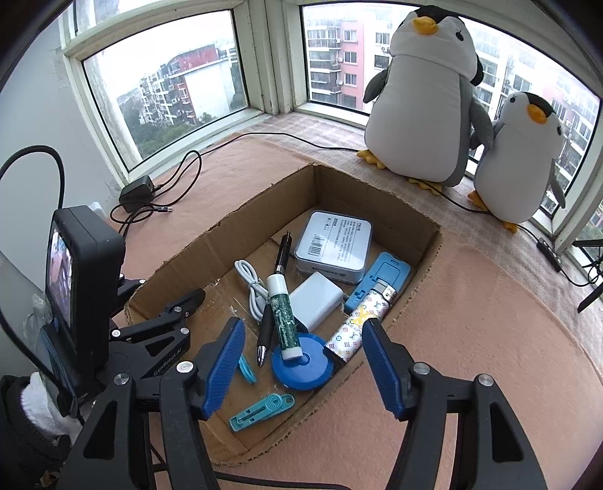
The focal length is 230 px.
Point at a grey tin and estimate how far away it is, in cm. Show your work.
Location: (334, 248)
Edge pixels: (299, 238), (367, 254)
Size in the image = sqrt((367 - 299)^2 + (254 - 238)^2) = 70 px
Physical size: about 6.8 cm
Depth = focal length * physical size / size in the image = 230 * 6.8 / 70 = 22.3 cm
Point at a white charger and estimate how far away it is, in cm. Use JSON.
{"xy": [316, 301], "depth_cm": 19.6}
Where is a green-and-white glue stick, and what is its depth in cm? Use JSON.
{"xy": [283, 320], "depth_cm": 17.6}
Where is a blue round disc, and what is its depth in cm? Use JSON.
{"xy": [305, 368], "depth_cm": 17.1}
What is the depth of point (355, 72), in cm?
37.8
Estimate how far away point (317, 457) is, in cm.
14.3
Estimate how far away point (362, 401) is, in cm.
16.8
